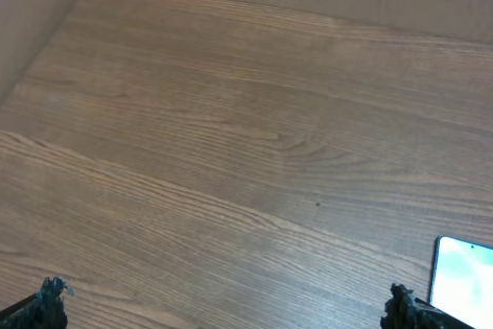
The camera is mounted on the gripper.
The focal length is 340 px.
(1) Range to the phone seen at (468,287)?
Solution: 15.4 inches
(2) Can you see if the phone seen at (468,287) is left of the fingertips?
Solution: no
